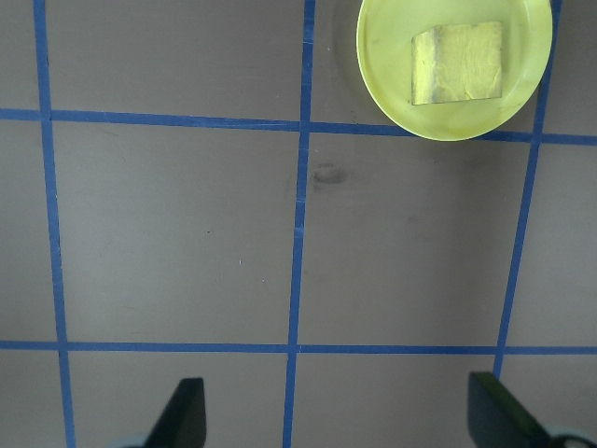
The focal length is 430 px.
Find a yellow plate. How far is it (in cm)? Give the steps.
Location: (388, 89)
Edges: (360, 70), (545, 70)
Span in the image = 545 - 360 = 185 px
True span: about 17.7 cm
Distance from the camera = focal length * true span / span in the image = 430 * 17.7 / 185 = 41.1 cm
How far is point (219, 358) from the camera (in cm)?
47.3
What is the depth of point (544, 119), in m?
0.436
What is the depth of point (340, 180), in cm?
43.6
